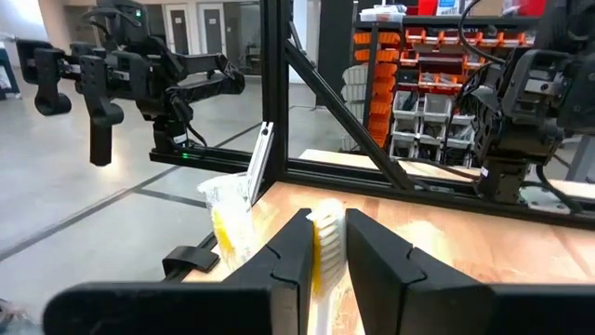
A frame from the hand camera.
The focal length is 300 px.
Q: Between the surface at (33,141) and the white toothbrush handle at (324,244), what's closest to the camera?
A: the white toothbrush handle at (324,244)
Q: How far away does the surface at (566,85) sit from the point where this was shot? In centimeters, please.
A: 26.0 cm
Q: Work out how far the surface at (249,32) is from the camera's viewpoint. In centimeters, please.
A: 458.1 cm
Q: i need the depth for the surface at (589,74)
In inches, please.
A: 9.8 in
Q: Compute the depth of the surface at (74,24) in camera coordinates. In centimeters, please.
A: 453.6 cm
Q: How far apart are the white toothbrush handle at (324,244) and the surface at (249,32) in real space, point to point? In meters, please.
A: 5.022 m
